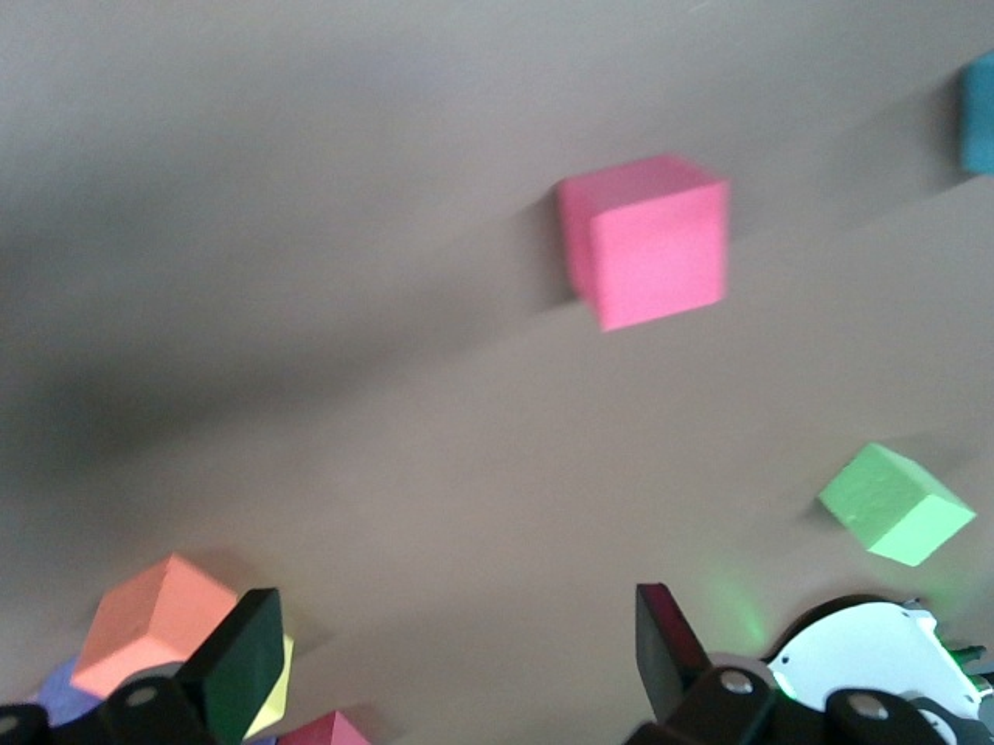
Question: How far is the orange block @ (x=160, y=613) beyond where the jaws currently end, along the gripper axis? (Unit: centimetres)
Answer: Moving straight along its axis, the tool tip reaches the level of the orange block @ (x=160, y=613) after 18.7 cm.

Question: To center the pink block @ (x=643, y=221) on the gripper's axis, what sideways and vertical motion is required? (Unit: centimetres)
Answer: The in-plane displacement from the gripper axis to the pink block @ (x=643, y=221) amounts to 7.4 cm to the right and 11.5 cm up.

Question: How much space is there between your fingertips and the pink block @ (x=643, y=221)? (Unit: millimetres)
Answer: From the end effector fingertips to the pink block @ (x=643, y=221) it is 177 mm.

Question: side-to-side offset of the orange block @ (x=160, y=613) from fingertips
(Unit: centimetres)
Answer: Laterally, the orange block @ (x=160, y=613) lies away from the gripper tips by 19.3 cm to the left.

